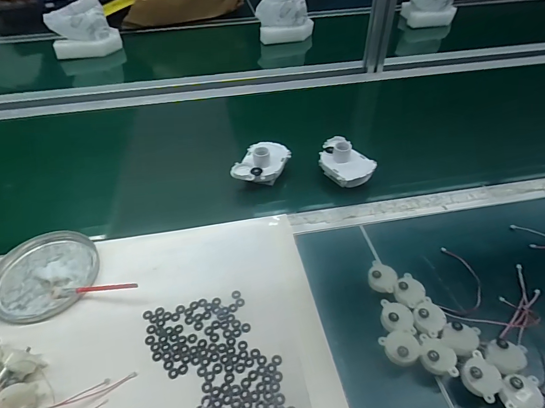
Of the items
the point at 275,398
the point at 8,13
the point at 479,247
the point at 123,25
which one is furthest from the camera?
the point at 8,13

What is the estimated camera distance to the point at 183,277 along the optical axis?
43.5 centimetres

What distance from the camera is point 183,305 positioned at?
1.345ft

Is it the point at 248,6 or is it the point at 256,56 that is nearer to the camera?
the point at 256,56

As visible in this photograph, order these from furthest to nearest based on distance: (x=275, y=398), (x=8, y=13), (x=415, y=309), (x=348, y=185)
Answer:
(x=8, y=13) > (x=348, y=185) > (x=415, y=309) > (x=275, y=398)

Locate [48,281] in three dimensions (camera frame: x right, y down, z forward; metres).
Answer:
(-0.281, 0.097, 0.429)

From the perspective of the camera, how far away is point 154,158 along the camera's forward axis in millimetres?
634

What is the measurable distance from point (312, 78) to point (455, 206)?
18.52 inches

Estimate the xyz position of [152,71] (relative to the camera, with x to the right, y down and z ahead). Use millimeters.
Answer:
(-389, -431, 1128)

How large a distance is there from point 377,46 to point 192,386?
78.0 centimetres

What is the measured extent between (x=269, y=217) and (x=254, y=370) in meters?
0.219

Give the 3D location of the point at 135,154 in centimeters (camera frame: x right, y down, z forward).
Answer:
(-25.5, -9.3, 64.2)

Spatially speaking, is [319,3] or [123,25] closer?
[123,25]

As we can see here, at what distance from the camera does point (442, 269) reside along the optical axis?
0.440 m

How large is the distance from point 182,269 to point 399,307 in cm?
26.4

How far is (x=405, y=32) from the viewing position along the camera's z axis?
1.094m

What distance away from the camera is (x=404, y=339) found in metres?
0.351

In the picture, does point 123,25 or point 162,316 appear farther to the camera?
point 123,25

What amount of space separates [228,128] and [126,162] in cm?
21.2

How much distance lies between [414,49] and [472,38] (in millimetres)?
480

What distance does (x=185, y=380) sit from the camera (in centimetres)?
35.0

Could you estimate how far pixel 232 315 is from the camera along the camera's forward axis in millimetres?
400

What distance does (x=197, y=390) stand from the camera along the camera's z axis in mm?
343
